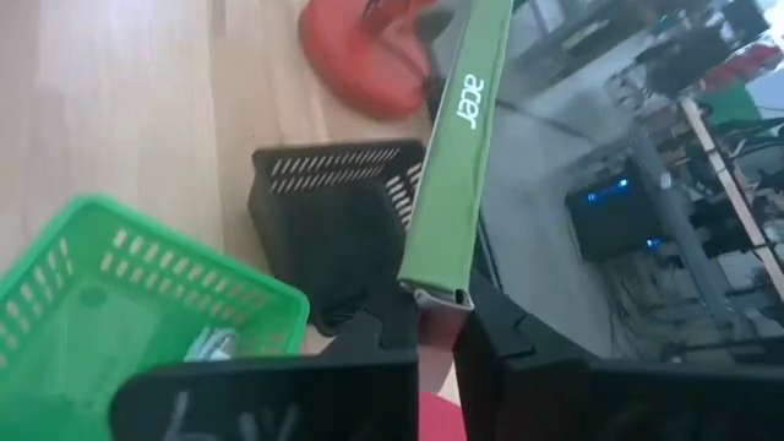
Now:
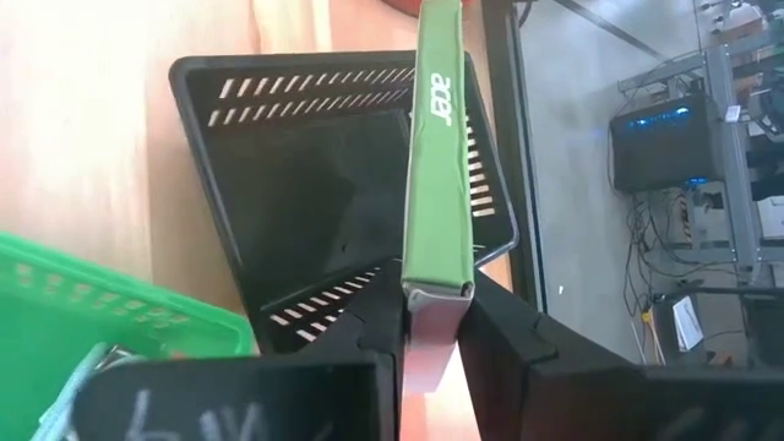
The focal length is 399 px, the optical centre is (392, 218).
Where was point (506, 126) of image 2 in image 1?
hidden
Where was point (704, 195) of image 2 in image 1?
[668, 258]
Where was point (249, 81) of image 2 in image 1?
[289, 162]
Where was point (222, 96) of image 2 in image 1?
[273, 173]
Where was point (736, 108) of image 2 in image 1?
[667, 176]
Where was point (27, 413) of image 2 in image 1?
hidden
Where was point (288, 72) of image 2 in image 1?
[312, 155]
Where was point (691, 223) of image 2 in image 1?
[660, 285]
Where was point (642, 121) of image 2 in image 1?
[592, 195]
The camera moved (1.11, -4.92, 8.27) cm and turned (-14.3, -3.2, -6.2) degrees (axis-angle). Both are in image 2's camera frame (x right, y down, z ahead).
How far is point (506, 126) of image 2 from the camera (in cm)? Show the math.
Match in image 1: hidden, so can't triangulate
Estimated depth: about 30.7 cm
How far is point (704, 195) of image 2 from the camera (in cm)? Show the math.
Match in image 1: (668, 258)
Lens distortion: small
Corrected for the turn = (668, 258) rotated by (14.3, 3.2, 6.2) degrees = (701, 190)
Parallax in y = 190 - 195 = -5 px, too small to triangulate
Estimated depth: about 274.1 cm
